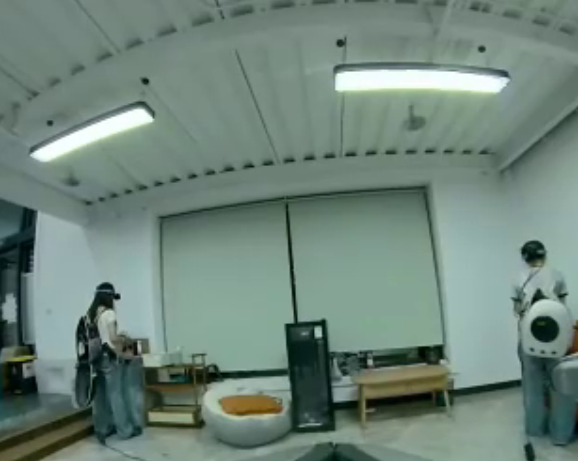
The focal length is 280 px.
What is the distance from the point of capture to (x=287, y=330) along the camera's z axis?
256.8 centimetres

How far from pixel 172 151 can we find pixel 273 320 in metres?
2.30

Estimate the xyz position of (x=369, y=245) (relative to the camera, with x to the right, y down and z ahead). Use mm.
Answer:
(1007, 165, 3495)

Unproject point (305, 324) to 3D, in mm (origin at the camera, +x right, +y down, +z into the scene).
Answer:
(148, 873, 2556)

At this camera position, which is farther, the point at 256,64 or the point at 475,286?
the point at 475,286

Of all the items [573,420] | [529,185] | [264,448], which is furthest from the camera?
[529,185]

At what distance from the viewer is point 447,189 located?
11.004ft

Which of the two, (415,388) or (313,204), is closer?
(415,388)

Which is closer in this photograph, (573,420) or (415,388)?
(573,420)

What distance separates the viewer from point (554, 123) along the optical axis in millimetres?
2158

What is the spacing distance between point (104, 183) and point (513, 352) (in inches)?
221.50

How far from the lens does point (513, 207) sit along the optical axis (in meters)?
3.16

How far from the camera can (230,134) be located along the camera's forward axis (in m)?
3.04

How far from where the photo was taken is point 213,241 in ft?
12.60

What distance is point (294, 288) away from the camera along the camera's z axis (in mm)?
3503

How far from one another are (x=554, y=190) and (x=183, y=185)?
4416 millimetres

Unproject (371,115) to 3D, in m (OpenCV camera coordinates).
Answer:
(0.794, -1.183, 2.828)

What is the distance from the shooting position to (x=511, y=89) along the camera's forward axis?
7.149ft

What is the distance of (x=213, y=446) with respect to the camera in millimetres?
2086

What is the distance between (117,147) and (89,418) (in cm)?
310.7

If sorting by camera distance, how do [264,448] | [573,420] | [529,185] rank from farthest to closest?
1. [529,185]
2. [264,448]
3. [573,420]

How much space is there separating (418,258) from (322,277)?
4.082ft

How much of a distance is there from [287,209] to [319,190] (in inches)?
19.10
